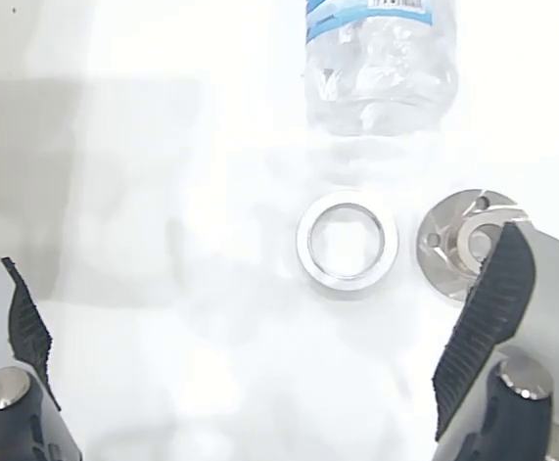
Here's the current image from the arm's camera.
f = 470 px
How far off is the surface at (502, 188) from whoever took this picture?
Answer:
237 mm
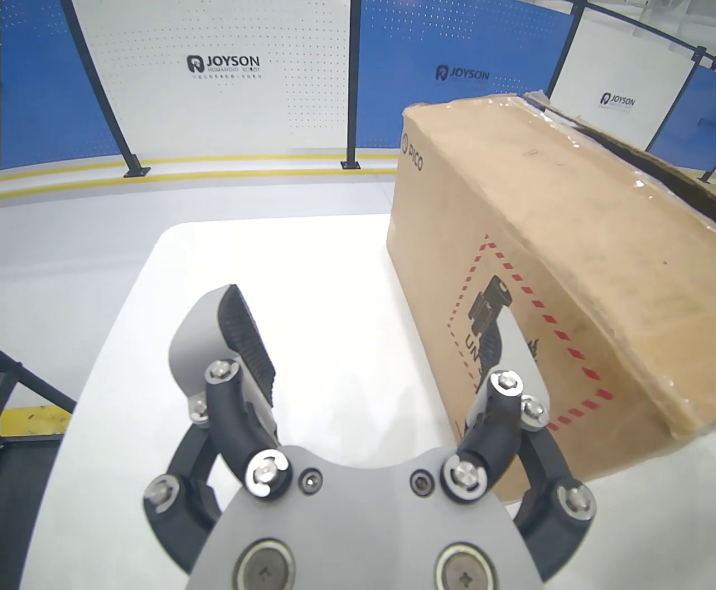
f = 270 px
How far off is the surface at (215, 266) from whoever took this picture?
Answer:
327 mm
